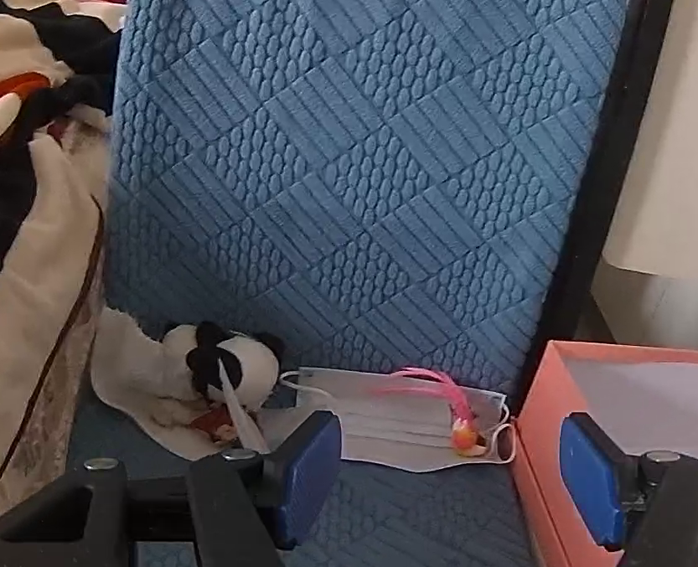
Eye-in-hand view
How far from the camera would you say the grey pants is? I can't find the grey pants in this picture.
Give me the range from the camera to the surface at x=374, y=306. 49.1 centimetres
camera to the surface at x=326, y=204 distance pls 45.4 centimetres
small black-and-white plush visible? Reply YES or NO. YES
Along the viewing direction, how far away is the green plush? I'd need a view that shows the green plush, and this one doesn't.
Compute the depth of the pink box in camera coordinates. 43.0 centimetres
Locate the blue backrest and estimate the distance from the camera (centimeters). x=369, y=48, 40.6 centimetres
